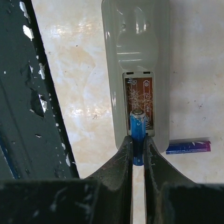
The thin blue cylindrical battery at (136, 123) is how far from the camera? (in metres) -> I'd say 0.13 m.
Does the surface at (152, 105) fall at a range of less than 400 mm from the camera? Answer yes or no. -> Yes.
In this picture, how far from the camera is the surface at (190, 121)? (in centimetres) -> The depth is 18 cm.
